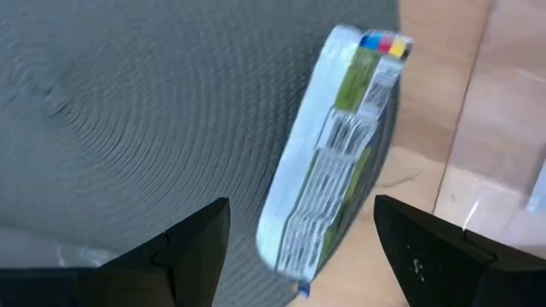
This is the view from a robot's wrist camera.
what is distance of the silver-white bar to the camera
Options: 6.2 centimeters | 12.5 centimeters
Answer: 12.5 centimeters
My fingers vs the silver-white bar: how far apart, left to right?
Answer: 1.4 centimeters to the right
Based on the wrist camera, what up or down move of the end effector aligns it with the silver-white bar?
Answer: 1.4 centimeters up
